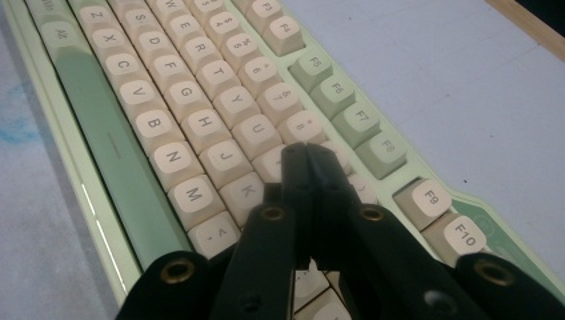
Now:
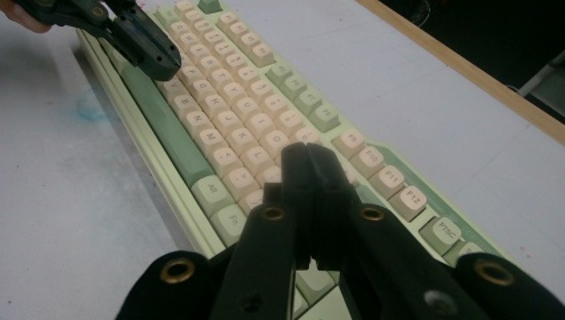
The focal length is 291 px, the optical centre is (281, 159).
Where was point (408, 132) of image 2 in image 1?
[491, 156]
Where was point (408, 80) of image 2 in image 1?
[487, 69]
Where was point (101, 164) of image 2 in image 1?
[21, 225]
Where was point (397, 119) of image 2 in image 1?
[476, 133]
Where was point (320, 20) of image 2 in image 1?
out of view
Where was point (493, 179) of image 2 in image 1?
out of view
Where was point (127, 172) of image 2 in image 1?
[62, 239]
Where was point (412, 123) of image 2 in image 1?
[496, 140]
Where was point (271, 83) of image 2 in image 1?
[297, 85]
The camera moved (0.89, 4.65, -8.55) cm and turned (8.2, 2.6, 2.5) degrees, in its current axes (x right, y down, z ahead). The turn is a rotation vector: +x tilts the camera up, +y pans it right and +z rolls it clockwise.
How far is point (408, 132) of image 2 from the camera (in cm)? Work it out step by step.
In image 1: (491, 156)
Lens distortion: small
Without the rotation = (491, 156) rotated by (-8.2, -2.6, -2.5) degrees = (473, 189)
Shift in x = 473 - 408 = 65 px
Pixels from centre = 473 - 281 = 192 px
Depth = (focal length * move right - pixels from centre * move ahead) / shift = (291 * 0.89 - 192 * (-8.55)) / 65 = (258.99 - (-1641.6)) / 65 = 1900.59 / 65 = 29.2 cm
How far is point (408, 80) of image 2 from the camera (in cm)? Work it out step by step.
In image 1: (487, 69)
Lens distortion: small
Without the rotation = (487, 69) rotated by (-8.2, -2.6, -2.5) degrees = (458, 107)
Shift in x = 458 - 408 = 50 px
Pixels from centre = 458 - 281 = 177 px
Depth = (focal length * move right - pixels from centre * move ahead) / shift = (291 * 0.89 - 177 * (-8.55)) / 50 = (258.99 - (-1513.35)) / 50 = 1772.34 / 50 = 35.4 cm
